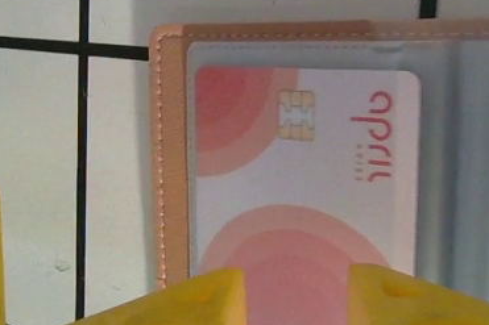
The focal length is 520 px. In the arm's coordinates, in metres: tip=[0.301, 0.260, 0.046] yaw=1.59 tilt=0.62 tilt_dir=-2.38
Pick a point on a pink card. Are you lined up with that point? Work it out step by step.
Pink card: pixel (305, 154)
Going straight down, the gripper lands at: (345, 250)
Gap right in the image ≈ -0.009 m
Gap up in the image ≈ 0.021 m
Image right, in the arm's axes = (cos(yaw), sin(yaw)) = (cos(1.59), sin(1.59)) = (-0.019, 1.000)
Image up, in the arm's axes = (-sin(yaw), cos(yaw)) = (-1.000, -0.019)
Move = gap right × image right + gap up × image up = -0.009 × (-0.019, 1.000) + 0.021 × (-1.000, -0.019) = (-0.021, -0.009) m
Target = tip + move = (0.301, 0.260) + (-0.021, -0.009) = (0.280, 0.251) m
Distance to move = √((-0.021)² + (-0.009)²) = 0.023 m
Lined up (within 0.02 m)? 0.023 ≥ 0.02, so no
